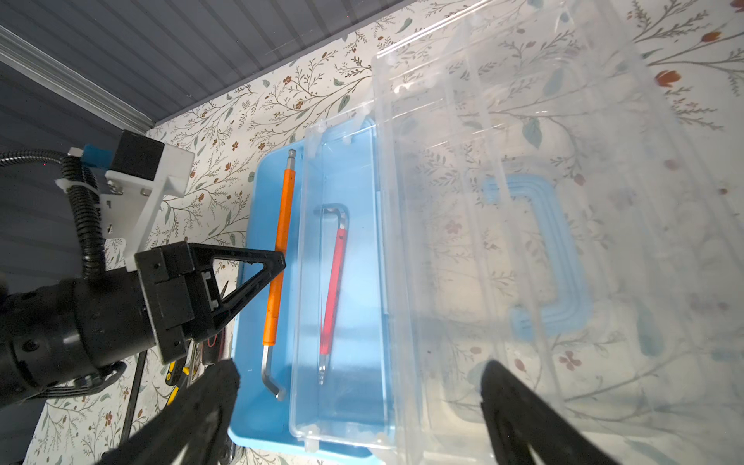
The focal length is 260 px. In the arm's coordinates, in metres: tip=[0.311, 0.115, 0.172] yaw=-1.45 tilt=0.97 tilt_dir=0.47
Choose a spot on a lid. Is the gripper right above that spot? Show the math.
Lid: pixel (564, 120)
Going straight down, the gripper lands at: (438, 360)
Error right in the picture ≈ 0.140 m
Error up in the picture ≈ 0.186 m
Picture right, in the arm's axes = (cos(yaw), sin(yaw)) = (cos(-1.45), sin(-1.45)) = (0.121, -0.993)
Picture up, in the arm's axes = (-sin(yaw), cos(yaw)) = (0.993, 0.121)
Move = error right · picture right + error up · picture up = 0.140 · (0.121, -0.993) + 0.186 · (0.993, 0.121) = (0.202, -0.117) m
New position = tip + move = (0.311, 0.115) + (0.202, -0.117) = (0.513, -0.002) m
Length of the move = √(0.202² + (-0.117)²) = 0.233 m
Lined up (within 0.02 m)? 0.233 ≥ 0.02, so no
